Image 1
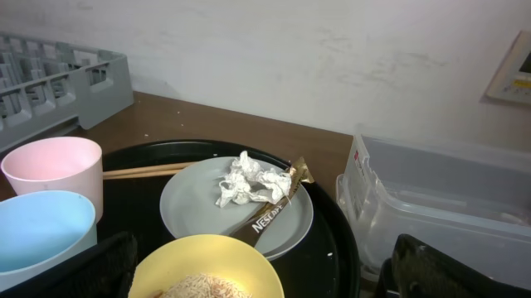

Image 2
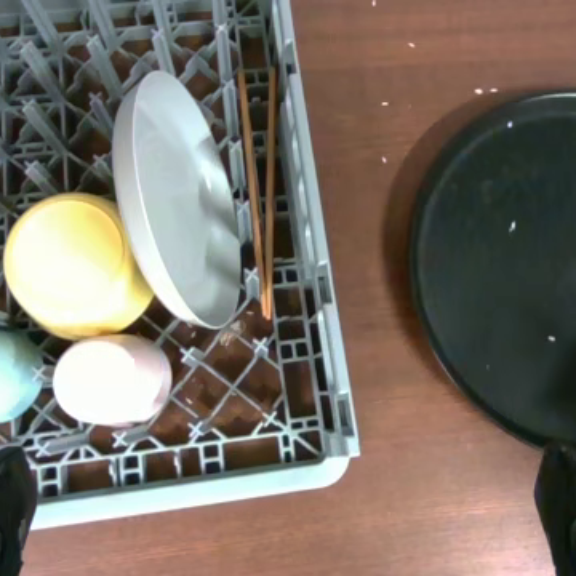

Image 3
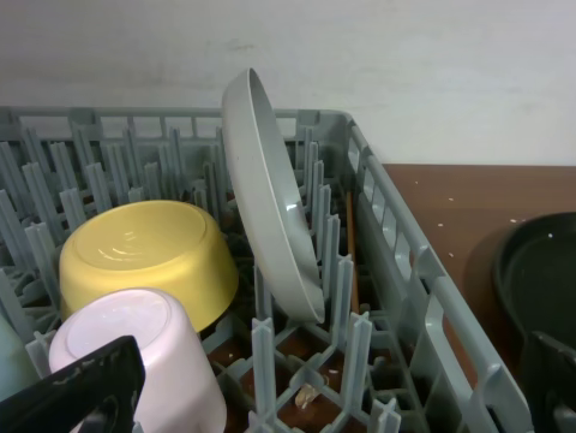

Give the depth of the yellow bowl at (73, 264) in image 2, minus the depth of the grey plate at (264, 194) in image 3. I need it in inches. 7.3 inches
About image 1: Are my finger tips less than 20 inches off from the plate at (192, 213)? yes
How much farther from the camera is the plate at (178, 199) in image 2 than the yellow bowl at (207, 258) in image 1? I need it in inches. 6.0 inches
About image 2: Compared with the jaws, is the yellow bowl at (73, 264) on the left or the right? left
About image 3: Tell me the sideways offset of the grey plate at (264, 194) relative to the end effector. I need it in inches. left: 1.3 inches
